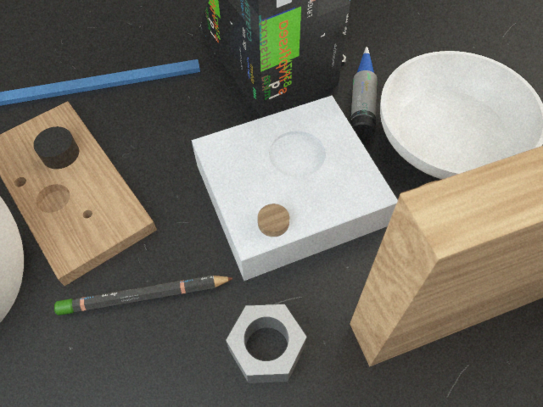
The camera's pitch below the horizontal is 59 degrees.
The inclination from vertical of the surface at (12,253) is 5 degrees.
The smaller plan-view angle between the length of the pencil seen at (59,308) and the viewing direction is 81 degrees.
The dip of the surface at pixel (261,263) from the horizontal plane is 90 degrees.
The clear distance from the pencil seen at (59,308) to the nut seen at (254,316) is 2.5 cm.
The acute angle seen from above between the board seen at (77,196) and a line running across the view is 54 degrees.
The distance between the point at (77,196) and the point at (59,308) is 7.6 cm.
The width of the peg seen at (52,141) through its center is 2.6 cm.
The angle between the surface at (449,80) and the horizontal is 44 degrees.
